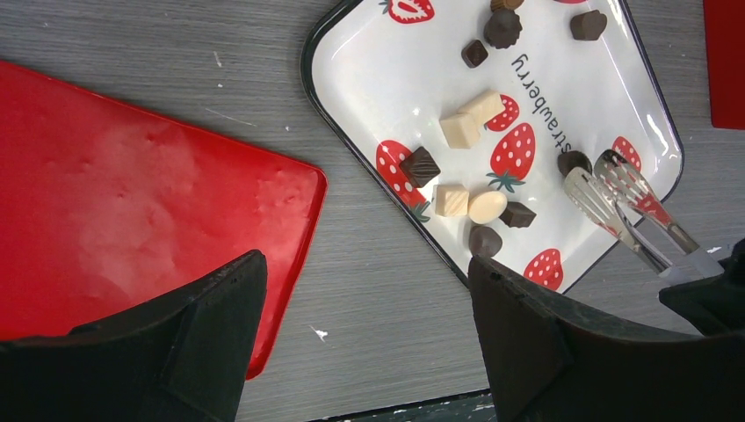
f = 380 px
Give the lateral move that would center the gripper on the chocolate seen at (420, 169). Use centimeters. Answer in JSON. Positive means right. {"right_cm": 4.3}
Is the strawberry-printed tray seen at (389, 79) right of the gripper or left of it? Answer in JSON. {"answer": "right"}
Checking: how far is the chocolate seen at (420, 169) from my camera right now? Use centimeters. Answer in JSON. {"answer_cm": 31.6}
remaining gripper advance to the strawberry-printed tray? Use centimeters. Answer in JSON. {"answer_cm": 19.4}
